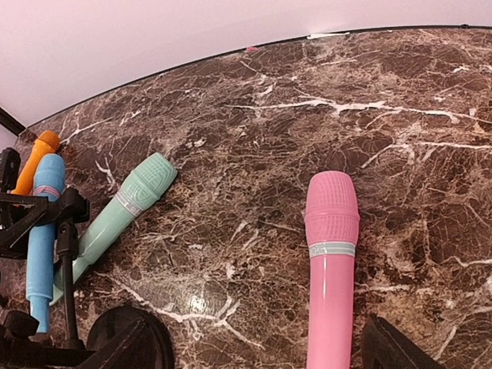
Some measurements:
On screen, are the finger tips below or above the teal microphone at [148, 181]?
Below
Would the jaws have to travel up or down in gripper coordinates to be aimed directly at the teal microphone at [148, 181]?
Down
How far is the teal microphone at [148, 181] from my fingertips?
Approximately 24.1 centimetres
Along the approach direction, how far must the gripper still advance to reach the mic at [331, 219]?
Approximately 11.8 centimetres
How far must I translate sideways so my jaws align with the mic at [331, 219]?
Right: 5.4 centimetres
